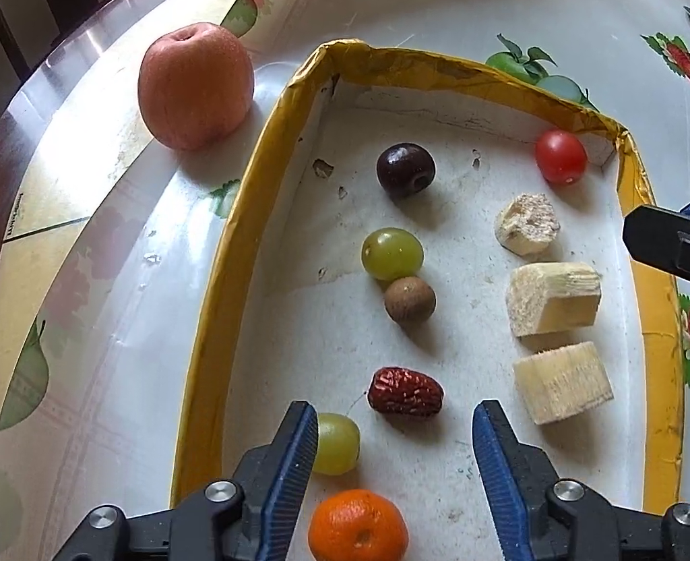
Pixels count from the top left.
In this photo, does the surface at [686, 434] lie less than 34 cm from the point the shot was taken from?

yep

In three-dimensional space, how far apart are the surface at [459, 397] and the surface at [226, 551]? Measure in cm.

12.7

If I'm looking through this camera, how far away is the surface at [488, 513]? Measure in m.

0.146

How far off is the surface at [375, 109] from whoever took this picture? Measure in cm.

22.7

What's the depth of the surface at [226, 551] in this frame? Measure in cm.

6.3

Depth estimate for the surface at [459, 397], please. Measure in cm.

16.8

